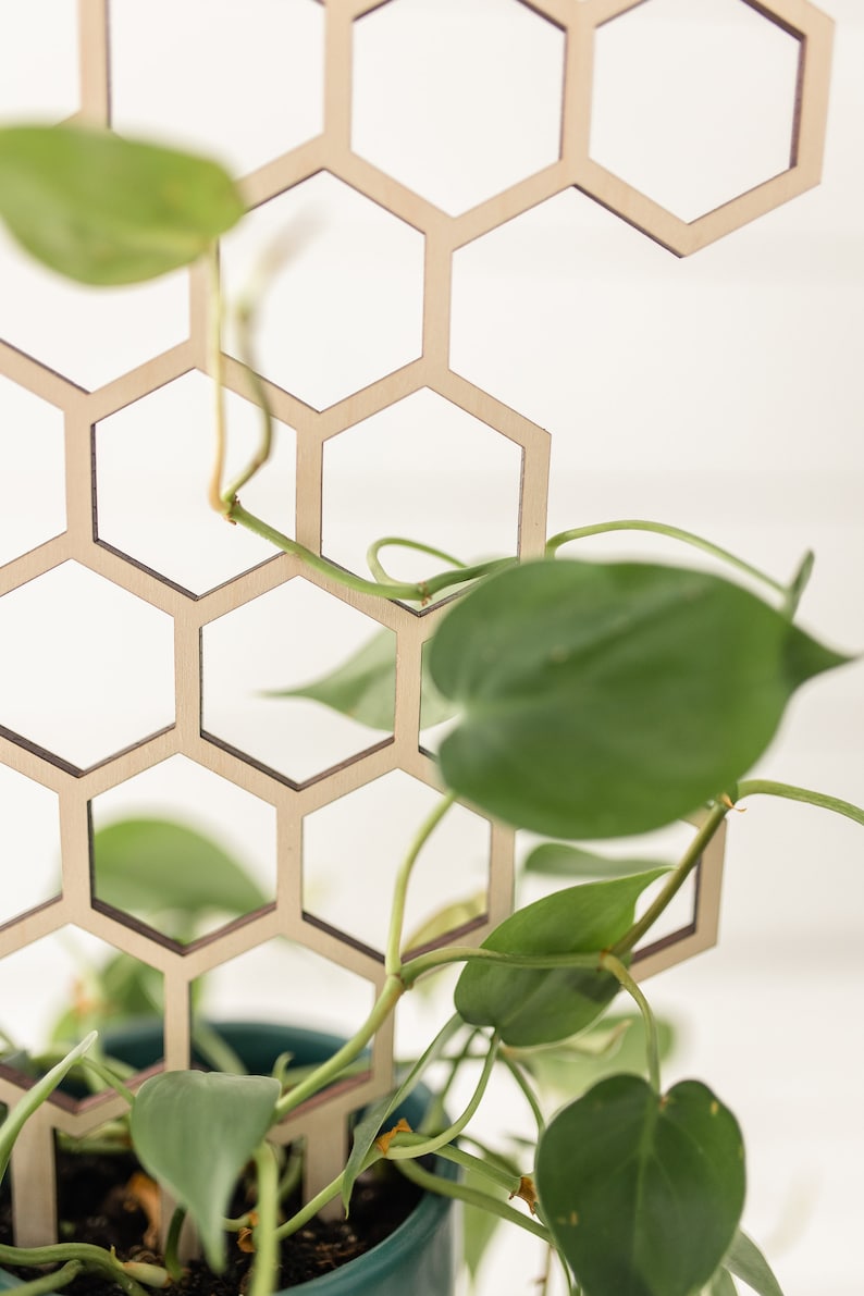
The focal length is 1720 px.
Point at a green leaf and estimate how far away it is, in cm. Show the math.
Pixel: (613, 692)
Edges: (442, 743), (842, 662)
Size in the image = √((842 - 442)² + (743 - 662)²) = 408 px
Actual size ≈ 7.2 cm
Depth = focal length × actual size / size in the image = 1720 × 7.2 / 408 = 30.4 cm
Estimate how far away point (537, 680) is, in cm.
31.0
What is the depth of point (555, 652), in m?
0.309
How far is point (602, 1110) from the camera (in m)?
0.359
